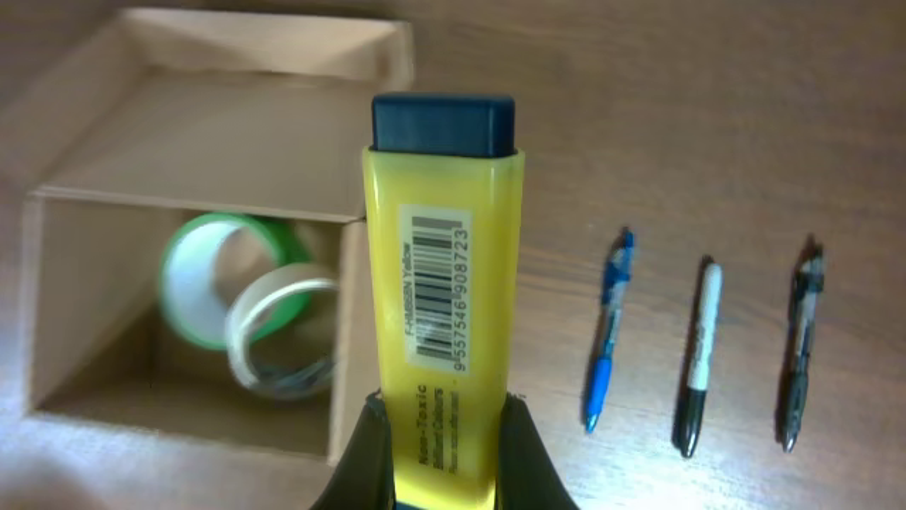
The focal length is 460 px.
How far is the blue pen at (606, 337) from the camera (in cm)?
32.6
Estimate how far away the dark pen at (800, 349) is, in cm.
31.8
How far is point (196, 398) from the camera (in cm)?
31.4
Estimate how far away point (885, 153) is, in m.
0.306
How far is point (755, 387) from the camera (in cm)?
32.1
